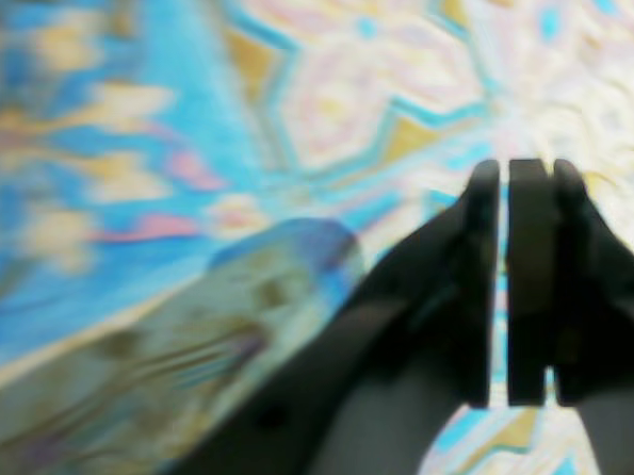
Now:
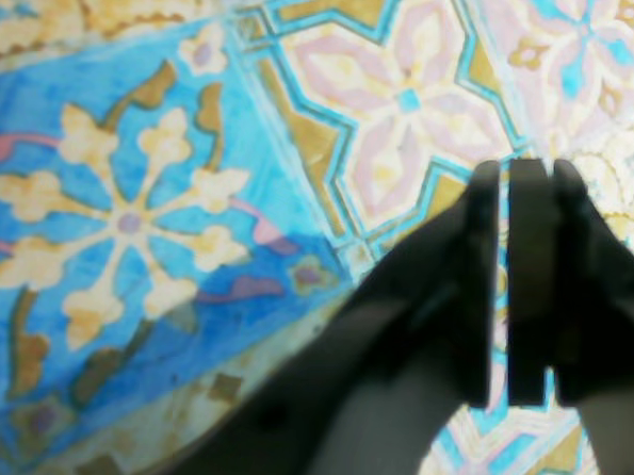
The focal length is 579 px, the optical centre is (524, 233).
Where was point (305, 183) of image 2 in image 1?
[237, 110]
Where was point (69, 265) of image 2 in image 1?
out of view
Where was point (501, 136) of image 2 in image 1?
[468, 78]
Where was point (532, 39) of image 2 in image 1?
out of view
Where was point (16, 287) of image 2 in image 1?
out of view
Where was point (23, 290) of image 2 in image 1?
out of view
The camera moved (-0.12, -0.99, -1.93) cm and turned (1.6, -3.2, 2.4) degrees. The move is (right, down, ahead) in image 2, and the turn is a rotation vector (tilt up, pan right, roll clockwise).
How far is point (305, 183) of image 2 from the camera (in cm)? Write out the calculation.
Same point in image 1: (237, 110)
Lens distortion: small
With the camera's turn undone = (237, 110) rotated by (-1.6, 3.2, -2.4) degrees = (273, 141)
Disparity in y = 141 − 183 = -42 px
Pixels from centre = 141 − 233 = -92 px
Depth = (focal length × move down − pixels from centre × move ahead) / disparity = (579 × (-0.99) − (-92) × (-1.93)) / (-42) = (-573.21 − 177.56) / (-42) = -750.77 / (-42) = 17.9 cm
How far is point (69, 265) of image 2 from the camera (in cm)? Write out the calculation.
Same point in image 1: out of view, so can't triangulate
Depth by eye ≈ 14.4 cm
